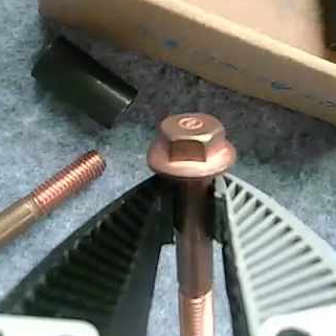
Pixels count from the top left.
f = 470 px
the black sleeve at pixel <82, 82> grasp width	1.8 cm
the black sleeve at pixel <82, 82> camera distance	16.4 cm
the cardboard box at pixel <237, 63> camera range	16.5 cm
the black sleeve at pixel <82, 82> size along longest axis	3.4 cm
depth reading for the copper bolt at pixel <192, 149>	10.7 cm
